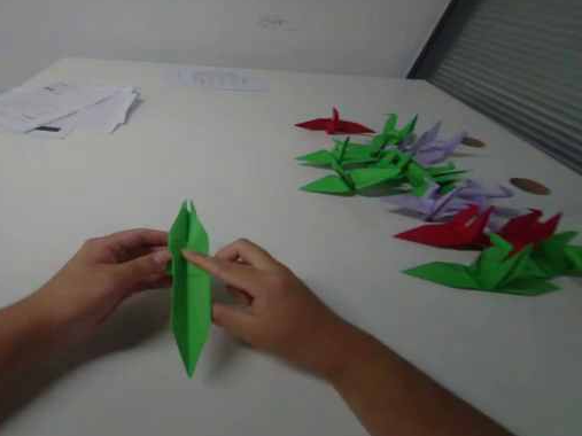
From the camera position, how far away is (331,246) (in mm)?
521

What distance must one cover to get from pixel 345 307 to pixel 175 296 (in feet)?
0.681

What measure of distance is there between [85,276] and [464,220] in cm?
46.3

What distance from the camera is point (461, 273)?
1.760 ft

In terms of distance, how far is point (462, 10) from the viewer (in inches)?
40.61

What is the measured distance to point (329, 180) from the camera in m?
0.610

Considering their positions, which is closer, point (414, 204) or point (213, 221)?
point (213, 221)

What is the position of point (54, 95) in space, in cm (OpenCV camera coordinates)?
(-51.3, -34.5, 65.4)

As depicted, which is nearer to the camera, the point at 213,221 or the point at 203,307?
the point at 203,307

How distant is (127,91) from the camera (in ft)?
2.323

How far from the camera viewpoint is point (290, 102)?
2.739 feet

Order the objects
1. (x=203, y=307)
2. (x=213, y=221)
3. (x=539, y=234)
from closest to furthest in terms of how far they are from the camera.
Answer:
(x=203, y=307)
(x=213, y=221)
(x=539, y=234)

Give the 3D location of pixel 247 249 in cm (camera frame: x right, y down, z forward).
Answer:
(-4.2, 3.9, 36.0)

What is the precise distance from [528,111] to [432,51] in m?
0.419

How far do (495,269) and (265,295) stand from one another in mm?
303

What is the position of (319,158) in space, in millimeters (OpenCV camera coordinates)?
(49, -136, 652)

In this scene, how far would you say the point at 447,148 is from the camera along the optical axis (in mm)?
754

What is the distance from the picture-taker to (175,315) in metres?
0.323

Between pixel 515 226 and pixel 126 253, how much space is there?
0.501m

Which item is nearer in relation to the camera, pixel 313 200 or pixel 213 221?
pixel 213 221

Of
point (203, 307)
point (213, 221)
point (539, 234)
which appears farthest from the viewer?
point (539, 234)

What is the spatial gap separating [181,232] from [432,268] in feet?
1.066

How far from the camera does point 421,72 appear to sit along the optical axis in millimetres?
1202
